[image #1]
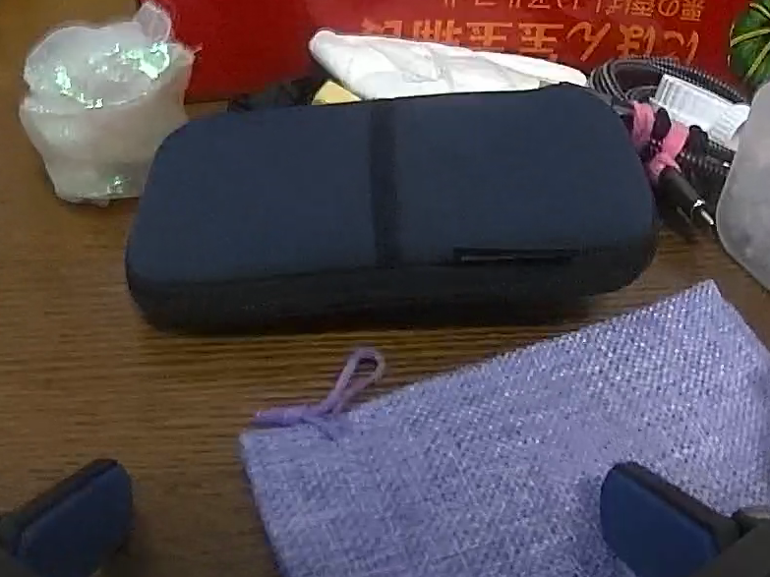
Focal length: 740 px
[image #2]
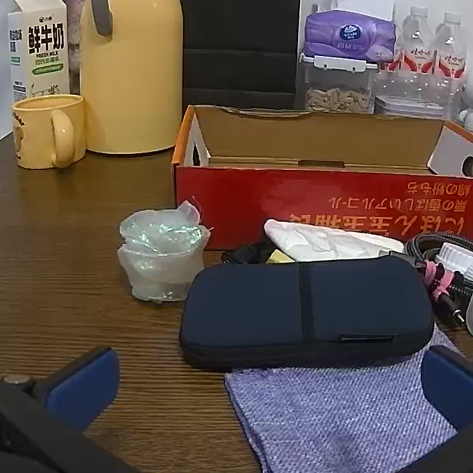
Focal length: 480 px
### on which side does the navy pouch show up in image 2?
right

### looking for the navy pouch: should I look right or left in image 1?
right

